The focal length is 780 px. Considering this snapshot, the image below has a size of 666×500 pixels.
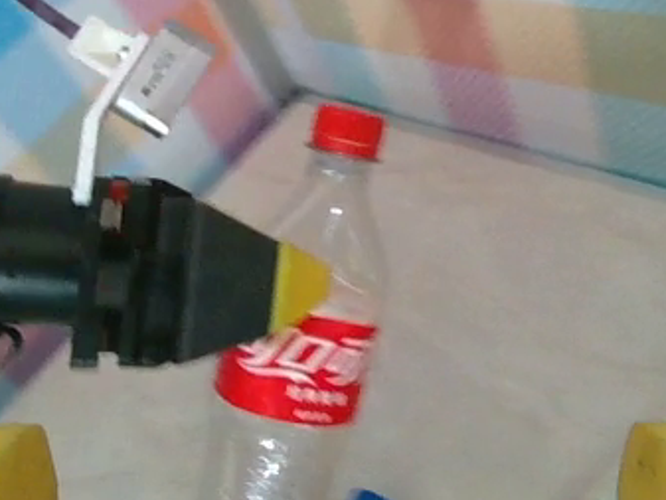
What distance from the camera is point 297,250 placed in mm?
299

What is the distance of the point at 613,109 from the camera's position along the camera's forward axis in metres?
0.64

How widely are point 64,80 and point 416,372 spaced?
458 mm

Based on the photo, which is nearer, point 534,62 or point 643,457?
point 643,457

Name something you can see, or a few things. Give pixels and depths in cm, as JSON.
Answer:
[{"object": "held bottle", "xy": [297, 447], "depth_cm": 32.4}]

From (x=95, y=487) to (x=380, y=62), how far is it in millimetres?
488

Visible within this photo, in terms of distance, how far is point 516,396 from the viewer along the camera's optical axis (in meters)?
0.58

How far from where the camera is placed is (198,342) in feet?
0.94

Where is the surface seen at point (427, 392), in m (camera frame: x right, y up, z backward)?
(0.073, -0.108, -0.613)

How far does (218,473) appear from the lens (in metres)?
0.34

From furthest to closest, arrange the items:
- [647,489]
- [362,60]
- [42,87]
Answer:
[362,60], [42,87], [647,489]

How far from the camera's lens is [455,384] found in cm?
60.9

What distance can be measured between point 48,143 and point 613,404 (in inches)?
22.93

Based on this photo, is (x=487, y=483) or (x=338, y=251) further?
(x=487, y=483)

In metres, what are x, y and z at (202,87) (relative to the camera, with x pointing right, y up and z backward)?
(-0.154, 0.192, -0.902)

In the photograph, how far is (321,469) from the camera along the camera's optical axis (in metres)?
0.33

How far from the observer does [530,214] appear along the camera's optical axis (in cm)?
68.1

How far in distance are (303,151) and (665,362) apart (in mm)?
449
